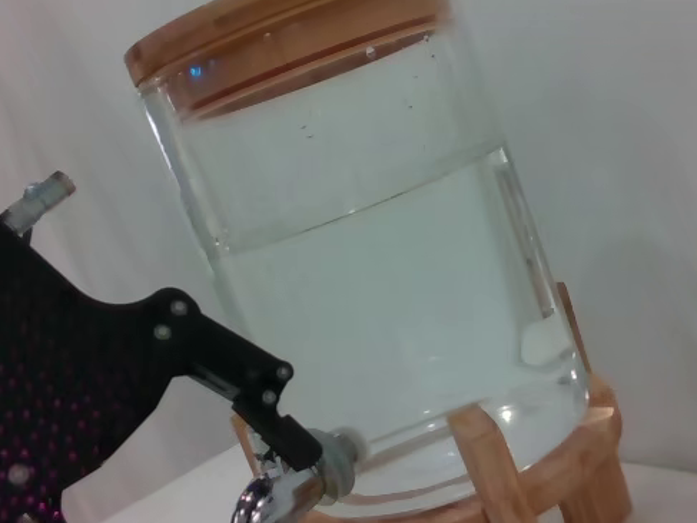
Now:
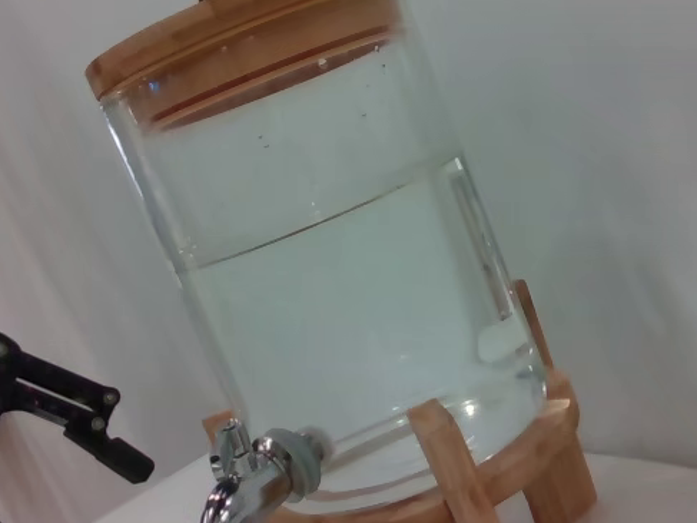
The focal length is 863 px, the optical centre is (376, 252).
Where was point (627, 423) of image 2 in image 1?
[665, 433]
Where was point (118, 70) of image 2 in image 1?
[158, 56]
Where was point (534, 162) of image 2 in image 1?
[577, 161]
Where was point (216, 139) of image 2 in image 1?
[257, 129]
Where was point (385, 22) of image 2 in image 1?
[434, 11]
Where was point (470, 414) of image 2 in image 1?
[507, 420]
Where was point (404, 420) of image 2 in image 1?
[438, 424]
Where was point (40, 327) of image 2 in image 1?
hidden
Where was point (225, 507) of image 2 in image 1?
[256, 509]
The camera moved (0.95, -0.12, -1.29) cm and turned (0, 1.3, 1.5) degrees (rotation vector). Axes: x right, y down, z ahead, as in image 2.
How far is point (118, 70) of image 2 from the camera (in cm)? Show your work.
Same point in image 1: (158, 56)
Lens distortion: small
Corrected for the turn = (158, 56) rotated by (0, -1.3, -1.5) degrees = (132, 61)
Disparity in x = 132 − 118 = 14 px
Pixels from centre = 132 − 376 = -244 px
Depth = (focal length × move right − pixels from centre × move ahead) / disparity = (863 × 0.95 − (-244) × (-1.29)) / 14 = (819.85 − 314.76) / 14 = 505.09 / 14 = 36.1 cm
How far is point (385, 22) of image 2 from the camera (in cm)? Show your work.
Same point in image 1: (434, 11)
Lens distortion: small
Corrected for the turn = (434, 11) rotated by (0, -1.3, -1.5) degrees = (408, 10)
Disparity in x = 408 − 385 = 23 px
Pixels from centre = 408 − 376 = 32 px
Depth = (focal length × move right − pixels from centre × move ahead) / disparity = (863 × 0.95 − 32 × (-1.29)) / 23 = (819.85 − (-41.28)) / 23 = 861.13 / 23 = 37.4 cm
